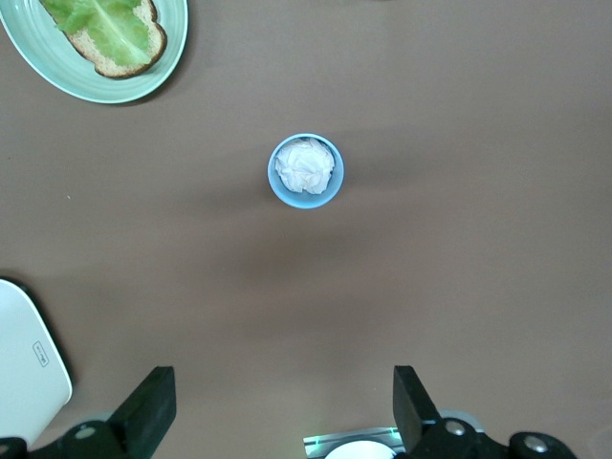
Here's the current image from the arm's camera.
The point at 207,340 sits 0.570 m from the camera.
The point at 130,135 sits 0.465 m from the camera.
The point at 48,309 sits 0.541 m from the camera.
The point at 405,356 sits 0.595 m from the camera.
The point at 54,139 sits 0.462 m from the camera.
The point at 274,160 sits 0.426 m from the camera.
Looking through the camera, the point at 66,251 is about 0.512 m away.
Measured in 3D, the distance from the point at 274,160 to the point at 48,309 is 0.413 m.
